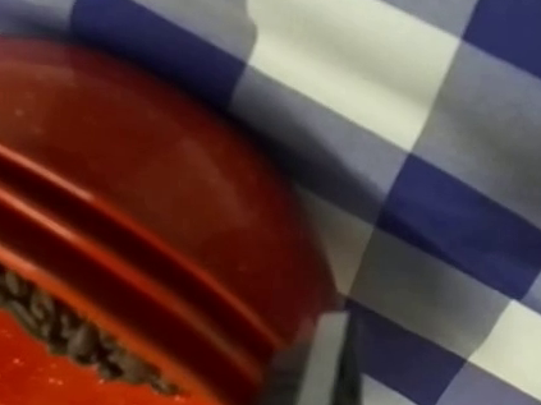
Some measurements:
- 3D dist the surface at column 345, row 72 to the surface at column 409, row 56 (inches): 0.8
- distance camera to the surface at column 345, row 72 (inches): 8.5
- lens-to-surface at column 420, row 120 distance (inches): 8.5
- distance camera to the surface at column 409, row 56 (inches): 7.9
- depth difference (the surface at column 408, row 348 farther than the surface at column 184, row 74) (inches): 2.4
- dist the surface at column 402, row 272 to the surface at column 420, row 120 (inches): 2.7
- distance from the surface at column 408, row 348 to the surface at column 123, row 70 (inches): 5.3
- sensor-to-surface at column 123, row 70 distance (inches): 9.2
